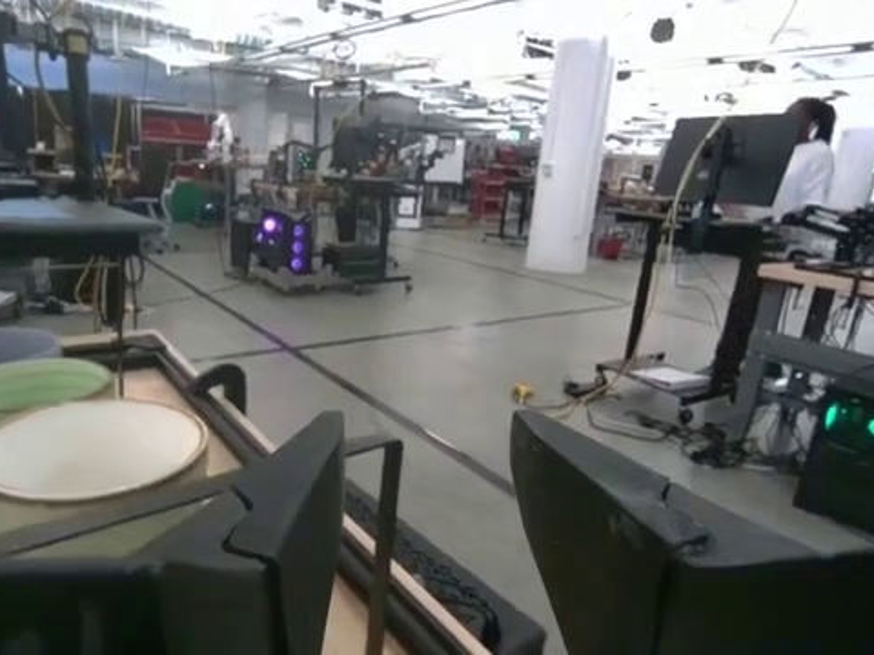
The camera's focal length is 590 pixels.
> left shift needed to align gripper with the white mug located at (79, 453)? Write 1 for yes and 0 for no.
1
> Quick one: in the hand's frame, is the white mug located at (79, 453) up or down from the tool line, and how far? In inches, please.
3.3 in down.
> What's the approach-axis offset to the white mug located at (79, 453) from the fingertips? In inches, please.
4.8 in.
